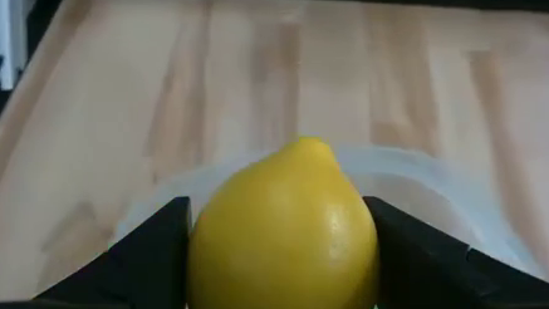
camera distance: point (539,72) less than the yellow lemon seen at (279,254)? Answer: No
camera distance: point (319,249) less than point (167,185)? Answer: Yes
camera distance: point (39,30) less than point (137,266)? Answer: No
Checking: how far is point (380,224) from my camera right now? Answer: 9.4 centimeters
